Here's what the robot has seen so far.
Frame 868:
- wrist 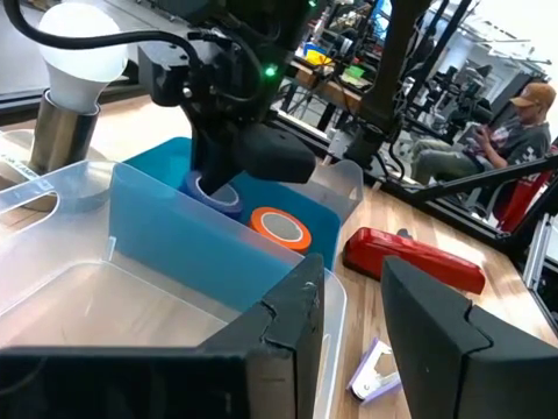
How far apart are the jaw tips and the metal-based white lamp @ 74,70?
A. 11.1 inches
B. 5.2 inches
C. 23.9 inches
A
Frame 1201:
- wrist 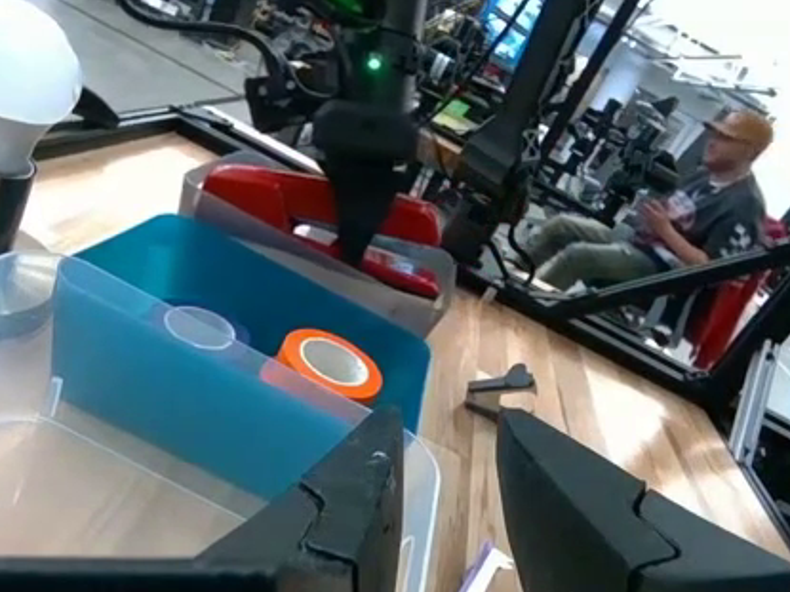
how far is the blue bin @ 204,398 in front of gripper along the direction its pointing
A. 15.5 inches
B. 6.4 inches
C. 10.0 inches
B
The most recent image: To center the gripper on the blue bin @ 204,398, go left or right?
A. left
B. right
A
